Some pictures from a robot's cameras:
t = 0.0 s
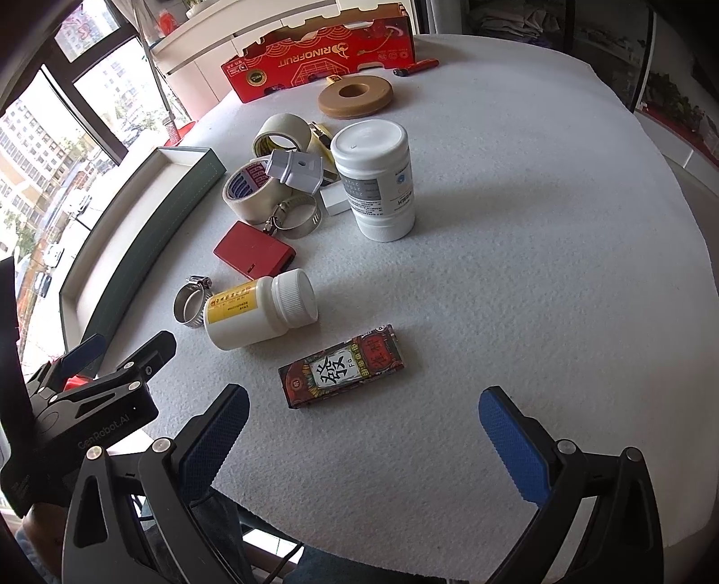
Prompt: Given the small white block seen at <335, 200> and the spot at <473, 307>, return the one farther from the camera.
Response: The small white block seen at <335, 200>

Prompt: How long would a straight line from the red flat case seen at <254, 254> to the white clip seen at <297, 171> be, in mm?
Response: 66 mm

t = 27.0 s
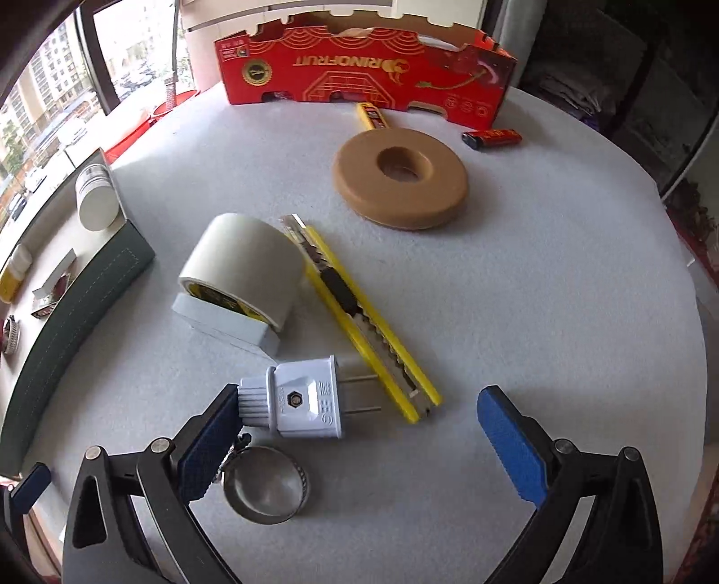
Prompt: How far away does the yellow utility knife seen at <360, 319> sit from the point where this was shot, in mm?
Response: 124 mm

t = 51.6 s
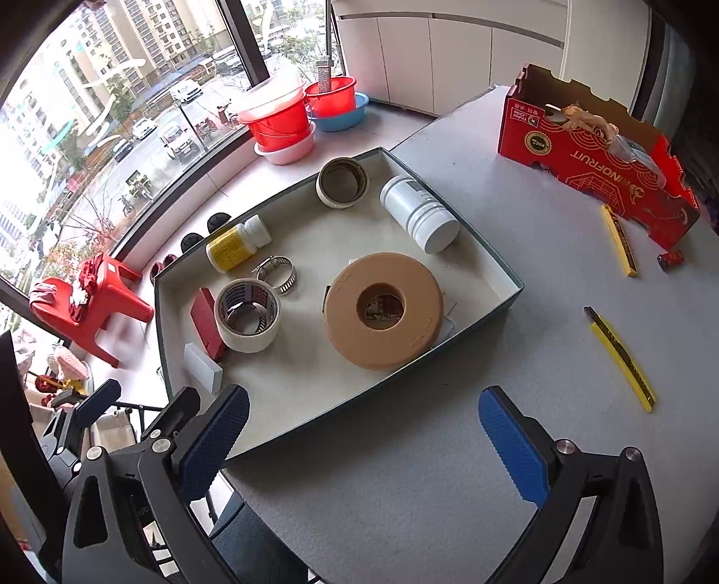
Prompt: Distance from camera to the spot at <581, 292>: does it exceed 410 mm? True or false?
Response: False

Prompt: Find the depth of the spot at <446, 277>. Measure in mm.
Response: 223 mm

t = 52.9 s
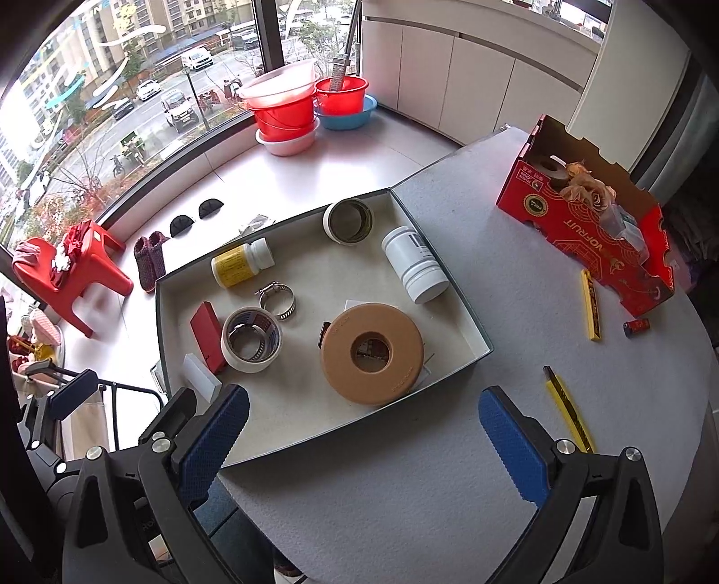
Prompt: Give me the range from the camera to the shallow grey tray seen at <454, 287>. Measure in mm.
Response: 247 mm

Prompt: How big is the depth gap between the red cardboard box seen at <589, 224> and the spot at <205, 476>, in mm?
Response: 175 mm

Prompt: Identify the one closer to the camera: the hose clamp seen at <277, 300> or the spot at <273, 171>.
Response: The hose clamp seen at <277, 300>

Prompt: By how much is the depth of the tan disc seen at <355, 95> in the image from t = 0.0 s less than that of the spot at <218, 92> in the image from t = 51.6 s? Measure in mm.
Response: 716 mm

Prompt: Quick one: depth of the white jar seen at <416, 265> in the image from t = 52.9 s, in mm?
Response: 243 mm

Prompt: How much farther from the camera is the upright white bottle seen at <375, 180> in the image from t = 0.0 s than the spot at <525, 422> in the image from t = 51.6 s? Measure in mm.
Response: 45 mm

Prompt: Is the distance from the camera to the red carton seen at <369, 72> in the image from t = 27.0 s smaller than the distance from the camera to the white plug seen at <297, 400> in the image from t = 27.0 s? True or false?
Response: False

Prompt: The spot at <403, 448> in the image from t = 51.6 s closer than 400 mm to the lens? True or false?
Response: True

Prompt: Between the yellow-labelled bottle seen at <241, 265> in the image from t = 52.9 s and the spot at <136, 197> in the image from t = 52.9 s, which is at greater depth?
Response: The spot at <136, 197> in the image from t = 52.9 s

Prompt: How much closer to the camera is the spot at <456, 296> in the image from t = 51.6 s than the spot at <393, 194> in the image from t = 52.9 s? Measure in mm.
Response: 72 mm

